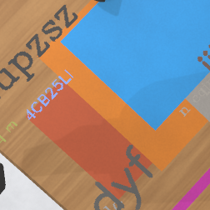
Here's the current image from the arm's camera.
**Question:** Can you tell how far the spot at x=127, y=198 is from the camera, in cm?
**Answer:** Approx. 11.9 centimetres

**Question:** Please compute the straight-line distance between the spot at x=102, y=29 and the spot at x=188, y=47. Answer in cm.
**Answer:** Approx. 3.8 centimetres

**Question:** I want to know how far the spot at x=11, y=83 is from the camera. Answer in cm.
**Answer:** Approx. 11.9 centimetres

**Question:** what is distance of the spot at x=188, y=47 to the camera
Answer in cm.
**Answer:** Approx. 11.3 centimetres

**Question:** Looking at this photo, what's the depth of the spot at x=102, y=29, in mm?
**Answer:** Approx. 115 millimetres

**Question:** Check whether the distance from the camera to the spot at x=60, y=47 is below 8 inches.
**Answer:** Yes

